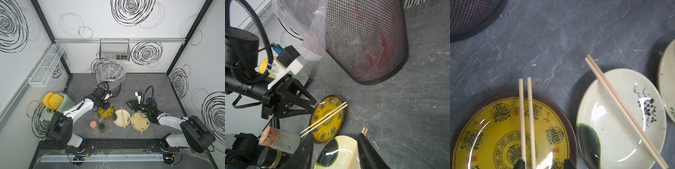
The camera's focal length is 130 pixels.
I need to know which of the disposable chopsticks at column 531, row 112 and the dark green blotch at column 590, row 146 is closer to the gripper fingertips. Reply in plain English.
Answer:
The disposable chopsticks, it's closer.
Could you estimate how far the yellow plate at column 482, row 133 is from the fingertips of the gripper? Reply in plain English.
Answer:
The yellow plate at column 482, row 133 is 96 mm away.
